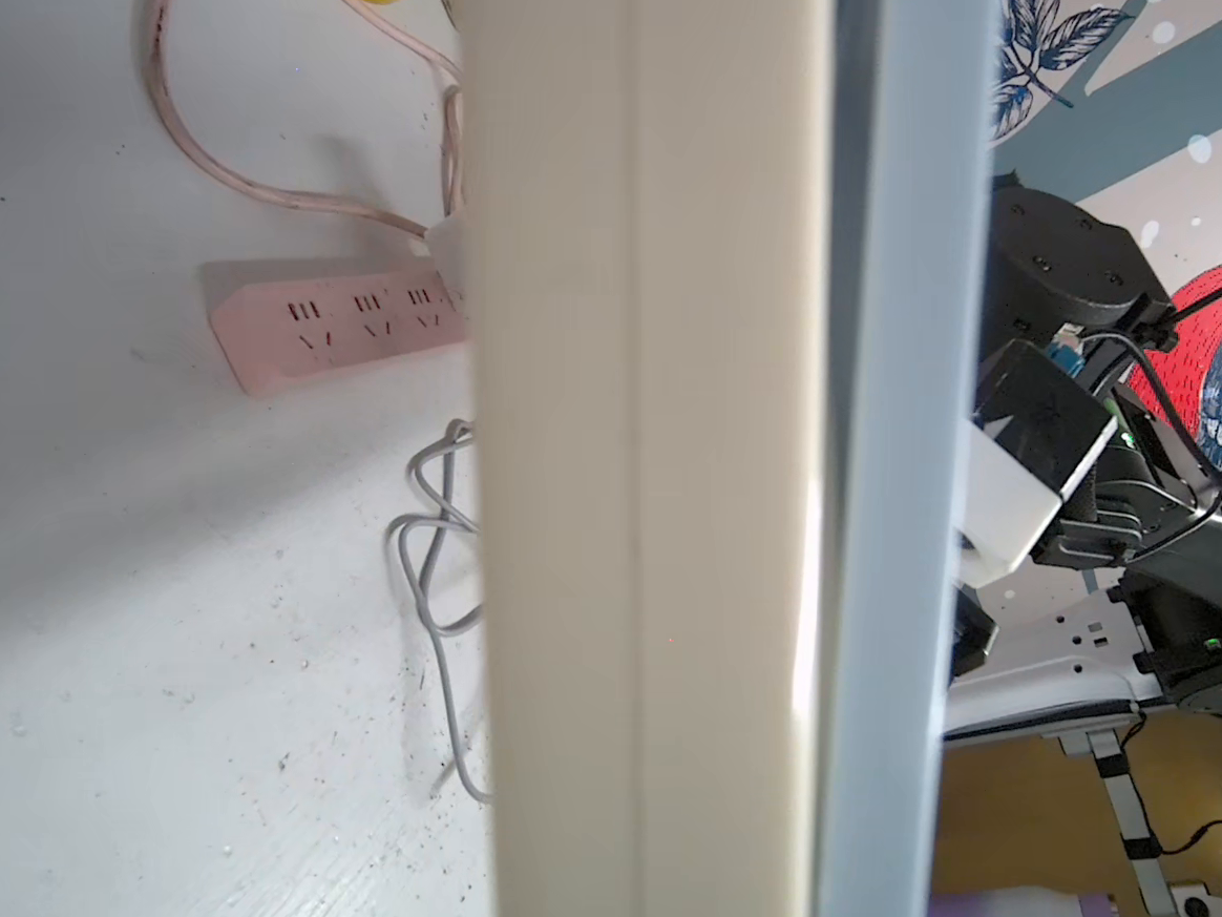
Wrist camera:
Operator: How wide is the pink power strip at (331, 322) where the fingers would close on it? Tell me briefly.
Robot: Somewhere near 0.044 m.
